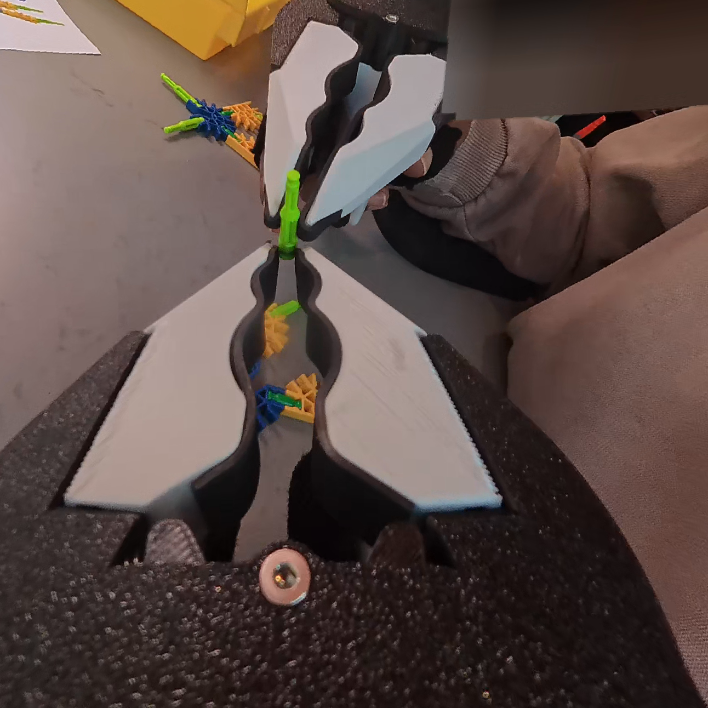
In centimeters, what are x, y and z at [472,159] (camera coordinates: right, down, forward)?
(7.9, -13.6, 30.3)

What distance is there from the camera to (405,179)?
209 mm

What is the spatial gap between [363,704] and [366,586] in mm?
11

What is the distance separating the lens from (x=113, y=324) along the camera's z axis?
173 millimetres

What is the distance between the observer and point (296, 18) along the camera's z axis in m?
0.165

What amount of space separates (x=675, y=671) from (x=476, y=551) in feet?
0.070

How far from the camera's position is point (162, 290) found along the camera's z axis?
7.70 inches

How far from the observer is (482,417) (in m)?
0.084

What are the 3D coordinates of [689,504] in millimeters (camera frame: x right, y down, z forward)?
(132, 57, 210)

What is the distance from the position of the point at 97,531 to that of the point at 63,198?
0.190 metres

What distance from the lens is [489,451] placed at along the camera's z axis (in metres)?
0.078

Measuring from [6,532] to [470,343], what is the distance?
12.09 inches

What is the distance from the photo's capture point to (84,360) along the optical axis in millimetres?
159

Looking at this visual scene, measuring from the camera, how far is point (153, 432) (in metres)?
0.073

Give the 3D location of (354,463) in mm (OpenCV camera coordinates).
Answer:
(-1, 17, 73)

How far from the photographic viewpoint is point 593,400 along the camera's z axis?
0.863 feet

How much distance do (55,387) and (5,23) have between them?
9.63 inches

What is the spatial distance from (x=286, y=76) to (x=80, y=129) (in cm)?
14.5
